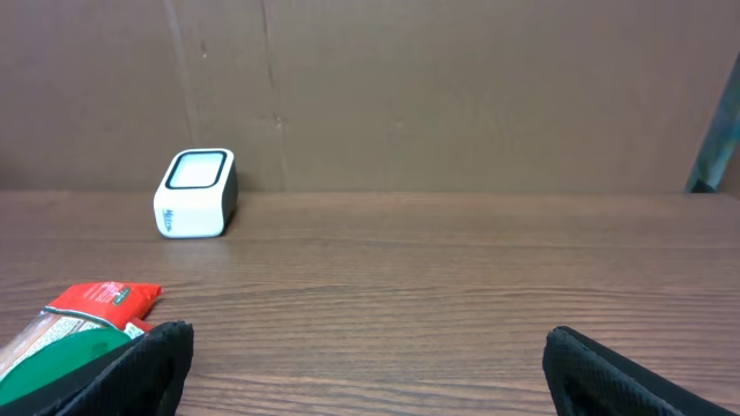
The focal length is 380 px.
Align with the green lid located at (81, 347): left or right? Left.
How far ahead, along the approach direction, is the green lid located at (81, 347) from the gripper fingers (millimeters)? 97 millimeters.
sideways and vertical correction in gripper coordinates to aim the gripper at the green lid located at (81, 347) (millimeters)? Left 175 millimeters, down 101 millimeters.
